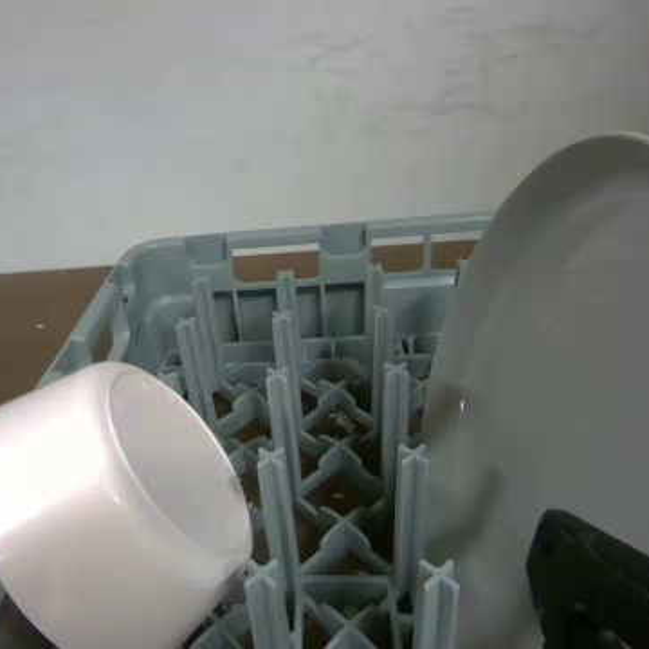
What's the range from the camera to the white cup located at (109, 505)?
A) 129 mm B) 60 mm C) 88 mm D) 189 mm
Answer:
D
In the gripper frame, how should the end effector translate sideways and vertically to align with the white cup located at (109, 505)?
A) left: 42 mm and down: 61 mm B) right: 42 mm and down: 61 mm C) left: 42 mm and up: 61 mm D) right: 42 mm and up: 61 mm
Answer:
A
